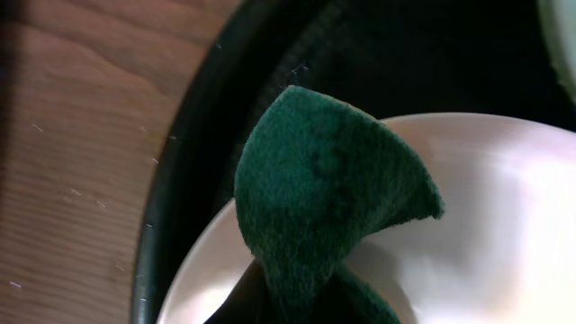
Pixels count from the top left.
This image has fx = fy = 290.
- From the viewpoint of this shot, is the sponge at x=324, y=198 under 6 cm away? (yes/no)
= No.
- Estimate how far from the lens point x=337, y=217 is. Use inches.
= 3.1
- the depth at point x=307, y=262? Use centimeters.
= 7.8
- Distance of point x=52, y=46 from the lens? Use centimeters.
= 12.0
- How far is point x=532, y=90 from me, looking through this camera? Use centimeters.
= 10.8
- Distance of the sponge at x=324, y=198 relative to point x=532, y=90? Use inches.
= 3.7
